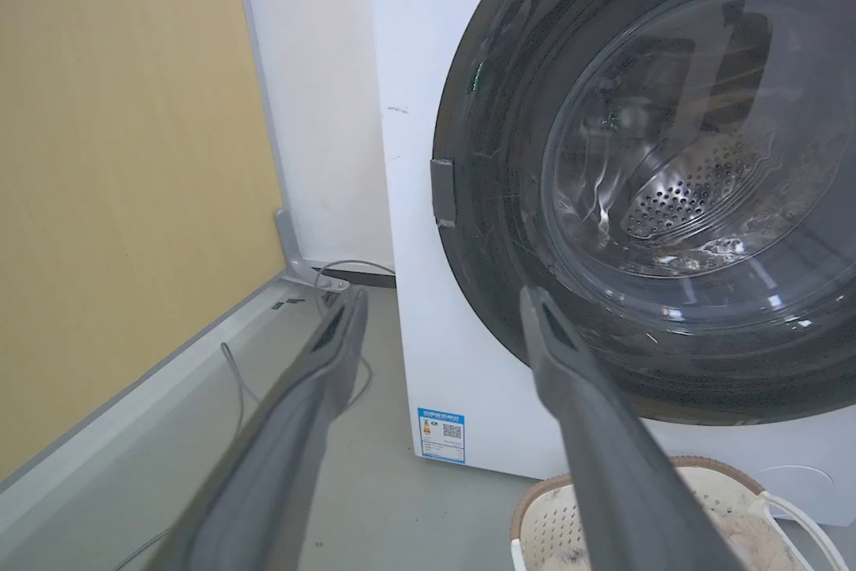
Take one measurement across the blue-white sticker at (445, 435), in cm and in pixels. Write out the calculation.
Actual span ≈ 6.7 cm
Opposite edges: (420, 435), (464, 435)
Span in the image = 464 − 420 = 44 px
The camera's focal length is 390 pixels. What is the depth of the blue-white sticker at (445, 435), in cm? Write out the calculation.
Depth = focal length × actual span ÷ span in the image = 390 × 6.7 ÷ 44 = 59.4 cm
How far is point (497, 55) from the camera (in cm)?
29.3
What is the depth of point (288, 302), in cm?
109.7
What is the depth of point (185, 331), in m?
0.81
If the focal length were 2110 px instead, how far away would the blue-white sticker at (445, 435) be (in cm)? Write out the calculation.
Depth = focal length × actual span ÷ span in the image = 2110 × 6.7 ÷ 44 = 321.3 cm
